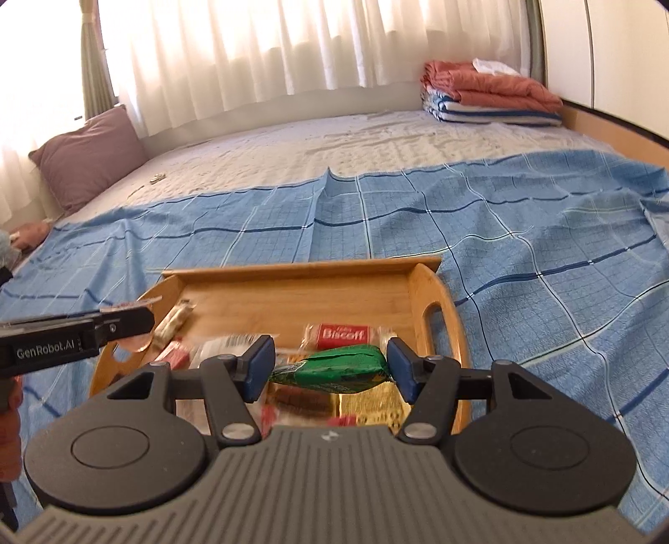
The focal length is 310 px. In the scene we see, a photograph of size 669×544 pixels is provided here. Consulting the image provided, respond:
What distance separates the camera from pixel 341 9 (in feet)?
3.455

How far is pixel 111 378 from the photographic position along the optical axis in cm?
25.2

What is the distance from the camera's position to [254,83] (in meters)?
1.296

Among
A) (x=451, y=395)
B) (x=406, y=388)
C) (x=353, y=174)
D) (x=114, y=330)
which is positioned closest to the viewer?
(x=451, y=395)

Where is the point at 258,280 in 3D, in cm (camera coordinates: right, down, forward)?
(-9.1, 1.7, 38.6)

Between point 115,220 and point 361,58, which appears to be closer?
point 115,220

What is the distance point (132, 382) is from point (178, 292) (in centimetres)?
34.8

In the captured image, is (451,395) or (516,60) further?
(516,60)

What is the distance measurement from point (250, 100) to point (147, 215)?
98.6cm

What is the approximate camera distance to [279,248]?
46.0 cm

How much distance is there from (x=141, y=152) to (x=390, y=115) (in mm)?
1323

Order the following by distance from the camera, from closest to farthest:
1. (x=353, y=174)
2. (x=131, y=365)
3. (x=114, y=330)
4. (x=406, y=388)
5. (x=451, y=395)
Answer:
(x=451, y=395) < (x=406, y=388) < (x=114, y=330) < (x=131, y=365) < (x=353, y=174)

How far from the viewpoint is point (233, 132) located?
145.4 cm

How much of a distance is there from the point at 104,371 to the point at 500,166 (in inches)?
30.80

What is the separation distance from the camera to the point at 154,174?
1.107m

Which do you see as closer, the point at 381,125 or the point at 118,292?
the point at 118,292

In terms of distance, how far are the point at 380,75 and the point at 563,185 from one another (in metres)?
1.045

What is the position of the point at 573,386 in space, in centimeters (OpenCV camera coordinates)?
(20.4, 10.1, 18.9)

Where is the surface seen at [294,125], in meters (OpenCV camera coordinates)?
(-0.167, -0.662, 1.350)

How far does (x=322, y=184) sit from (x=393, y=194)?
0.453ft

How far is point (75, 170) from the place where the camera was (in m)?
1.003

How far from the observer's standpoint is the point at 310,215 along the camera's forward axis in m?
0.510

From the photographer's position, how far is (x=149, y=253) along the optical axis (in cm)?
50.8
